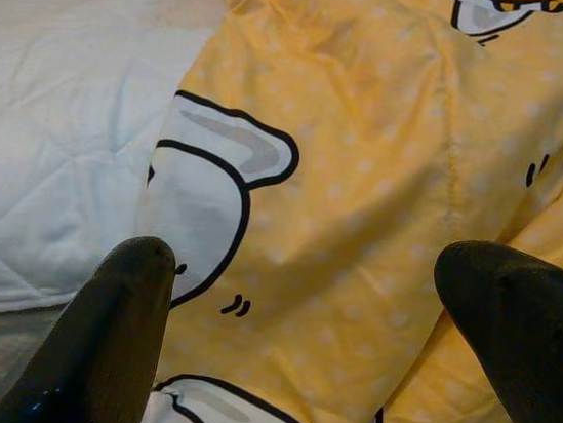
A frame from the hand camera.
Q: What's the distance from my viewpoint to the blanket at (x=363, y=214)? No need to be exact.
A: It's 25cm away.
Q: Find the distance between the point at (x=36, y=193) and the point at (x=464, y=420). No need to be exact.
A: approx 31cm
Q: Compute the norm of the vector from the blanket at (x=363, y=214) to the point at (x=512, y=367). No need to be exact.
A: ~18cm
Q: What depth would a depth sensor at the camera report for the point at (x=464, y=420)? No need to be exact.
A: Depth: 24cm.
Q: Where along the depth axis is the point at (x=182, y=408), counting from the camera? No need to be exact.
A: I'd say 30cm.
